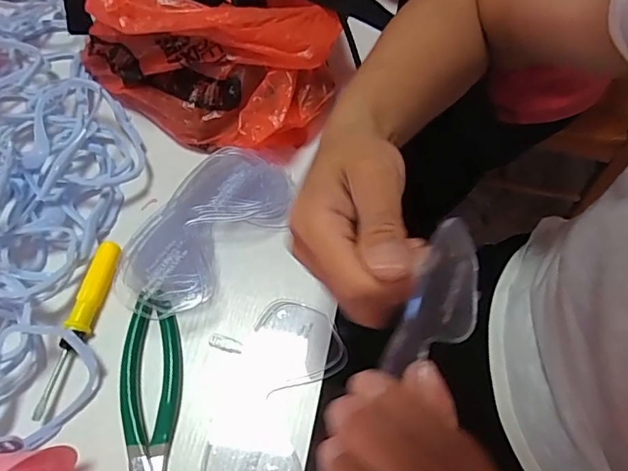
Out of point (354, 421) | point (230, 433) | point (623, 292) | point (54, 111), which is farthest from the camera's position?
point (54, 111)

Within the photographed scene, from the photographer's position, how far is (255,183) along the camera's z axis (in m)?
0.396

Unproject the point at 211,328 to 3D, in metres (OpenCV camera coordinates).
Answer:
(-0.075, 0.069, 0.368)

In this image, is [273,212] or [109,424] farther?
[273,212]

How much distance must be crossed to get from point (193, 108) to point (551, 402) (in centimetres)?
37.0

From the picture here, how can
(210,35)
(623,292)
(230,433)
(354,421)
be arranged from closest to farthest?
1. (354,421)
2. (623,292)
3. (230,433)
4. (210,35)

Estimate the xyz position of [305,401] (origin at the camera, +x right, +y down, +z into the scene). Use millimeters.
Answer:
(-6, 115, 344)

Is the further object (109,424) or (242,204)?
(242,204)

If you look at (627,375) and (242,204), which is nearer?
(627,375)

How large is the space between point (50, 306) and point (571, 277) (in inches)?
14.59

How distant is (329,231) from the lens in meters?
0.226

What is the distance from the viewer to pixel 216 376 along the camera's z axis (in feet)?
1.154

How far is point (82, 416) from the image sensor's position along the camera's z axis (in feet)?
1.113

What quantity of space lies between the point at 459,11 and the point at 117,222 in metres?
0.306

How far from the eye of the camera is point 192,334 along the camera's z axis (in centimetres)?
36.6

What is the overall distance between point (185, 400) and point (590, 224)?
29.0 centimetres

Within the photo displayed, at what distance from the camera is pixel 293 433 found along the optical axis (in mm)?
334

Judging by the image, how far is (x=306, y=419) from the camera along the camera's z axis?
33.9 cm

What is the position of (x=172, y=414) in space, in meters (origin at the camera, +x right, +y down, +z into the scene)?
(-0.096, 0.121, 0.337)

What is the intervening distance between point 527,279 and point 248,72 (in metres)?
0.301

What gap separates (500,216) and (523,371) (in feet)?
3.068

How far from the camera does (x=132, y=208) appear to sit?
41.7cm

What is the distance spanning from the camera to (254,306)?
37.8cm
